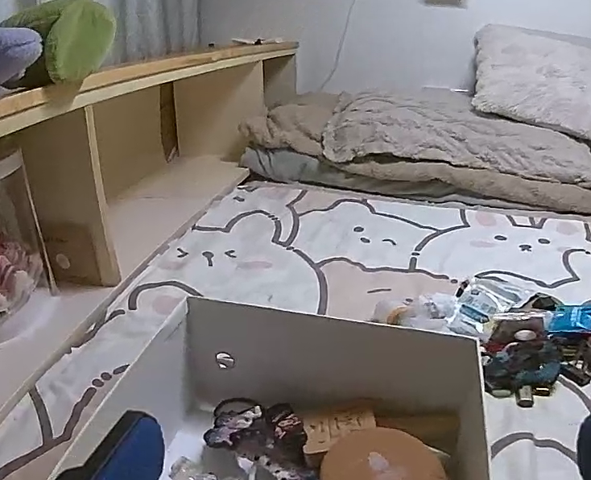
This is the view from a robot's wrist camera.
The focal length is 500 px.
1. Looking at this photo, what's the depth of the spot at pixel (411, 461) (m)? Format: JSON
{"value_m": 0.341}
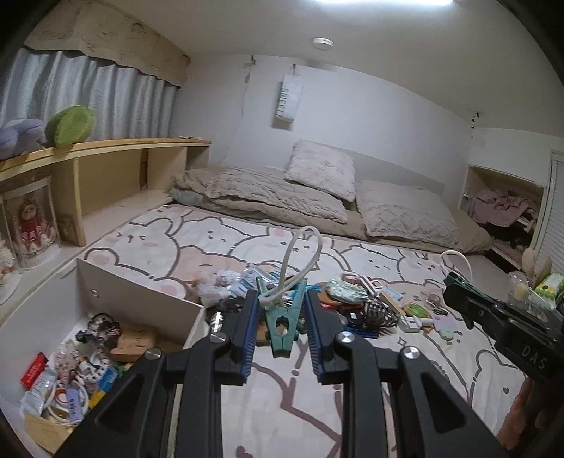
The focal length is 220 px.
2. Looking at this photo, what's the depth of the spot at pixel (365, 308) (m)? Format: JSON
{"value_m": 0.453}
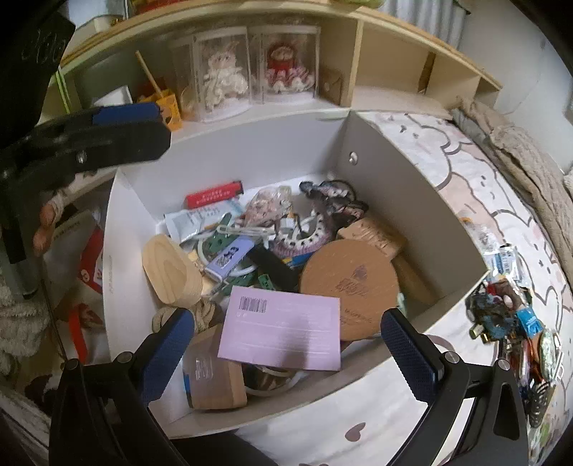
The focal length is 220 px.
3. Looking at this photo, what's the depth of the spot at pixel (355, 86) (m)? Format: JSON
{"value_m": 0.604}
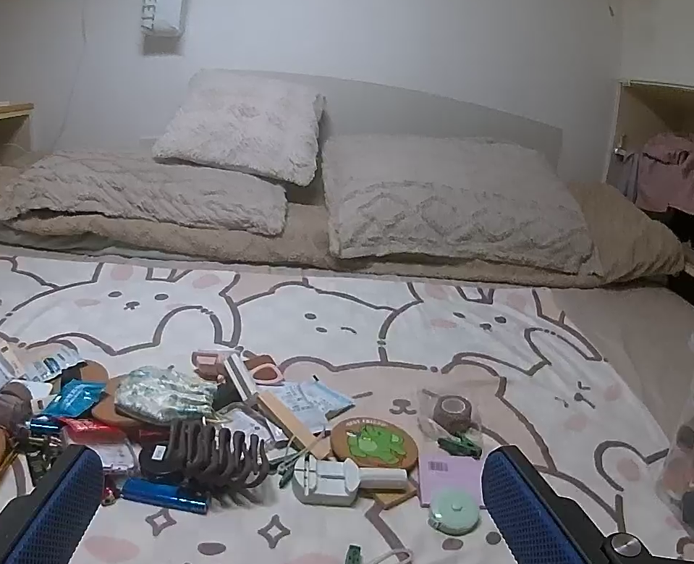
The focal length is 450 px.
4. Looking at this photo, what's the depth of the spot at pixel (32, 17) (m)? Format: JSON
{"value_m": 0.969}
